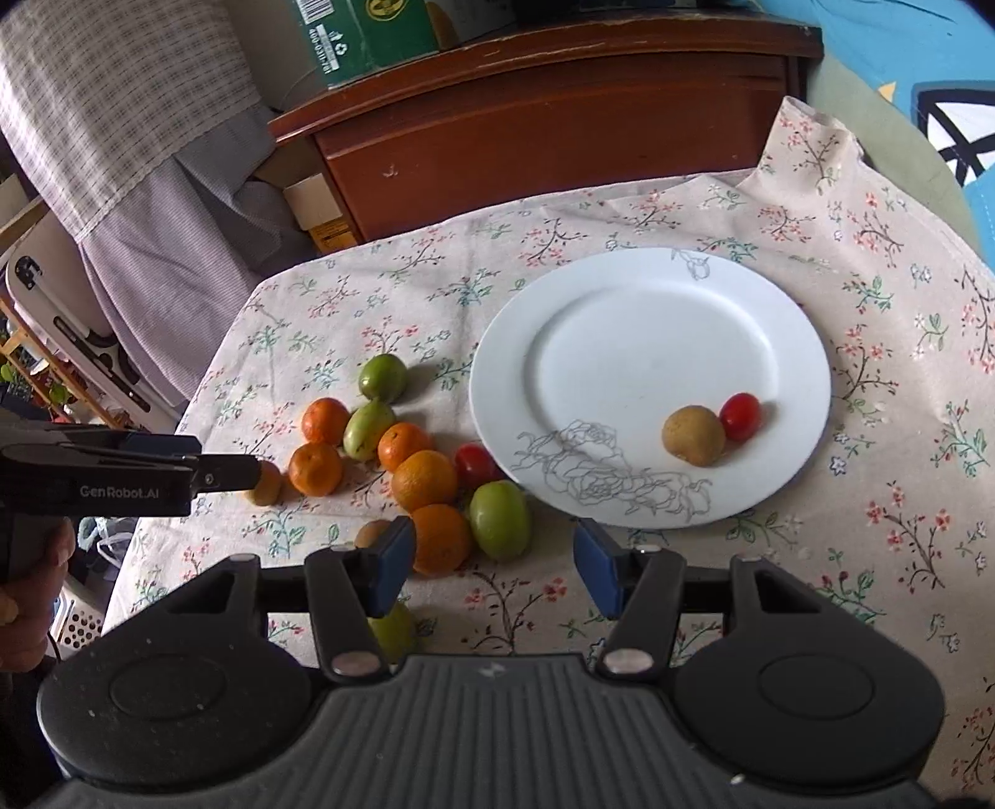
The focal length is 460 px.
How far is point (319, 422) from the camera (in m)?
0.27
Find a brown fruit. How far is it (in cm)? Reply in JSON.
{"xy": [692, 430], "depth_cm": 19.1}
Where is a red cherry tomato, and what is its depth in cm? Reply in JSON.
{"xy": [740, 414], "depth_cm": 19.7}
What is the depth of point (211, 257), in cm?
51.7
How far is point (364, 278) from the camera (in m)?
0.40
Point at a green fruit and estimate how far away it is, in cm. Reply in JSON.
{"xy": [499, 509], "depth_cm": 20.0}
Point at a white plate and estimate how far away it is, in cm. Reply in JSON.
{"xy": [585, 363], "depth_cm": 26.4}
